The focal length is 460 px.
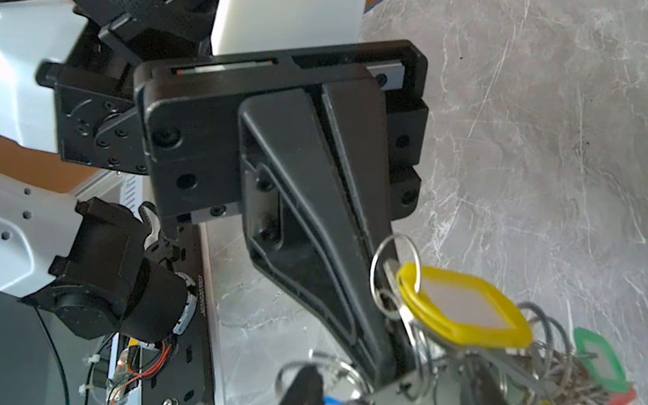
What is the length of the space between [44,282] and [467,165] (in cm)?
34.3

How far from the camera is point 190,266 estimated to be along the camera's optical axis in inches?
20.85

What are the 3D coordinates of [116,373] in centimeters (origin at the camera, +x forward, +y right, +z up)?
(51.7, -19.5, -15.0)

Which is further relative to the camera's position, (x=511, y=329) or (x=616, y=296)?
(x=616, y=296)

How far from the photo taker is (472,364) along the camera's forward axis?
0.093m

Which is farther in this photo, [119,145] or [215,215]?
[119,145]

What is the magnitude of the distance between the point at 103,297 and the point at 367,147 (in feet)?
1.125

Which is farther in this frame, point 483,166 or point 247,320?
point 247,320

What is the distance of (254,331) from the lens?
0.455 m

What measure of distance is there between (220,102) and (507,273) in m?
0.281

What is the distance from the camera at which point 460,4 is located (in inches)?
20.19

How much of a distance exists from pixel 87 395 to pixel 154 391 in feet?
0.318

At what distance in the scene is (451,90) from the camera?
1.511ft

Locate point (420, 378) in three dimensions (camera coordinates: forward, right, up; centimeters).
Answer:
(11.3, 2.3, -3.7)

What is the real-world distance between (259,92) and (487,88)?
0.355 metres

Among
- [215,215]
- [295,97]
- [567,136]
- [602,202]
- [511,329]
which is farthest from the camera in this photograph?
[567,136]

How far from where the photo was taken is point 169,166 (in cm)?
15.7

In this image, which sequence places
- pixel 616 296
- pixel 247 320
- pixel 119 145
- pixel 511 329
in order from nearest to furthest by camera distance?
pixel 511 329 < pixel 119 145 < pixel 616 296 < pixel 247 320

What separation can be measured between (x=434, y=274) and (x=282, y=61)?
0.083 meters

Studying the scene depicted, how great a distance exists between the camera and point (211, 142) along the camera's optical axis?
14.8 centimetres

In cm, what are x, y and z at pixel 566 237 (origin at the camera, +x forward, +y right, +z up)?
(33.5, 18.3, -2.4)

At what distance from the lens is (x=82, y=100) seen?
0.236 m

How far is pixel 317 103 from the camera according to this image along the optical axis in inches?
5.79
